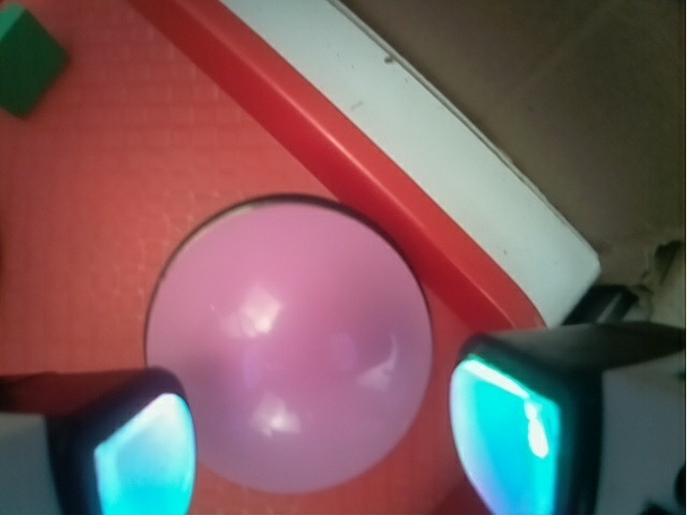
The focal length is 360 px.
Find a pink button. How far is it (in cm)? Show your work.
Pixel: (288, 344)
Edges: (222, 214), (363, 472)
Size in pixels = √((363 − 222)² + (472 − 214)²) = 294 px
True size ≈ 7.1 cm
Depth = focal length × true size / size in pixels = 360 × 7.1 / 294 = 8.7 cm
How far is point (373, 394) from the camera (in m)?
0.08
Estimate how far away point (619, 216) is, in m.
0.11
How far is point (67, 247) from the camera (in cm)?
11.3
